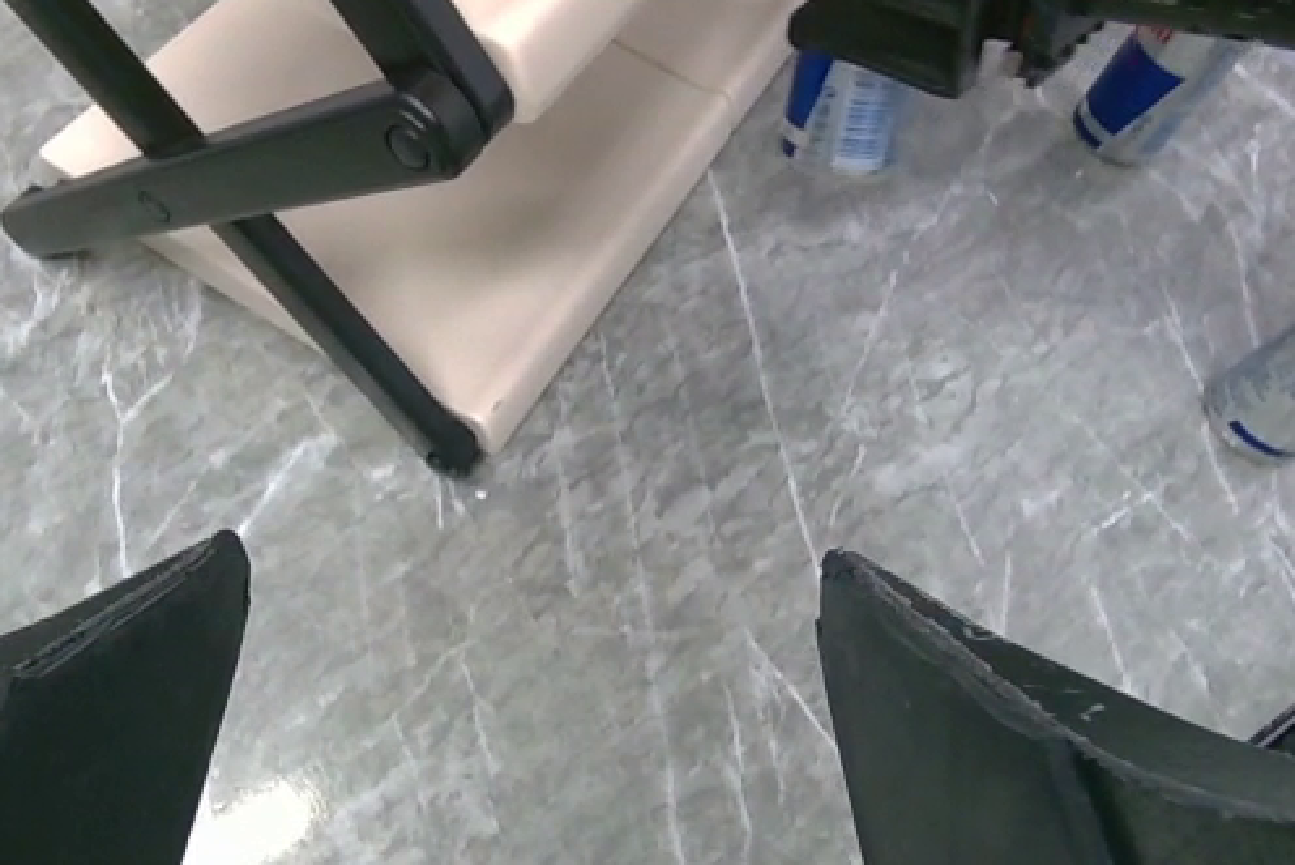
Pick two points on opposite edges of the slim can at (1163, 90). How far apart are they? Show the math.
True span ≈ 4.9 cm
Endpoints: (1118, 54), (1191, 113)
Apparent span = √((1191 - 1118)² + (113 - 54)²) = 94 px
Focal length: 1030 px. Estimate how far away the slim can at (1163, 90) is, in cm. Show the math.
Distance = focal length · true span / apparent span = 1030 · 4.9 / 94 = 53.7 cm
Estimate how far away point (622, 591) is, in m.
0.430
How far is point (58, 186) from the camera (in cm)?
40.6
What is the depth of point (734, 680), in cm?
41.9
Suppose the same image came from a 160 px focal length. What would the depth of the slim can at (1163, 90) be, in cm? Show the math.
Distance = focal length · true span / apparent span = 160 · 4.9 / 94 = 8.3 cm
